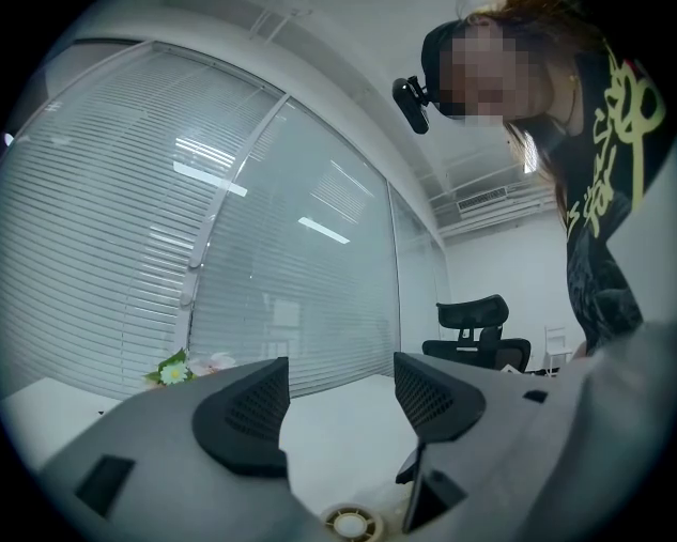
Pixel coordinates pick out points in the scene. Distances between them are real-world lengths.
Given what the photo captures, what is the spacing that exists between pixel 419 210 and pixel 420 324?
167.7cm

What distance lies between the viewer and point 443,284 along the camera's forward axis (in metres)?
2.258

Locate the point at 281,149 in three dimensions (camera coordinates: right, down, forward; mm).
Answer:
(-275, -592, 653)

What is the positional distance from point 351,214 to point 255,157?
0.570m

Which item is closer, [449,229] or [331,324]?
[331,324]

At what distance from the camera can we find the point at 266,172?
1.897 feet

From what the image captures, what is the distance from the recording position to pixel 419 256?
1617 millimetres

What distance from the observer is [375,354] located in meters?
0.784

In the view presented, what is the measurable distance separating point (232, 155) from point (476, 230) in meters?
4.001

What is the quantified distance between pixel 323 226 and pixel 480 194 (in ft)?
10.516

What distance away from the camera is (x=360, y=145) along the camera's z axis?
1.261 metres

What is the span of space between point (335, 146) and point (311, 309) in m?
1.098

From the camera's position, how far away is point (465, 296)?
8.282ft

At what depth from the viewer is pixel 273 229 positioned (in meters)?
0.558

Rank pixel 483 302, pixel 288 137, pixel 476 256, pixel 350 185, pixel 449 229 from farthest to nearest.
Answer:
pixel 449 229
pixel 476 256
pixel 350 185
pixel 288 137
pixel 483 302

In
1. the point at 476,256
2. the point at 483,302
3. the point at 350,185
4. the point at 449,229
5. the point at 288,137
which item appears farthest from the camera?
the point at 449,229

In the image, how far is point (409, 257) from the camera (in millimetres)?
1368

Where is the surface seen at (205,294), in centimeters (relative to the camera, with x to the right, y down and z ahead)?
(-36.3, 6.4, 36.9)

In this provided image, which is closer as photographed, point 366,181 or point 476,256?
point 366,181

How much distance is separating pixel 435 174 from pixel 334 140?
91.77 inches

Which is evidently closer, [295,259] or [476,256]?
[295,259]

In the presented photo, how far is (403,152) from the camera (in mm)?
2252

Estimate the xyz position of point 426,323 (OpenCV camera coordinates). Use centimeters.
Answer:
(81.6, 48.8, 135.4)
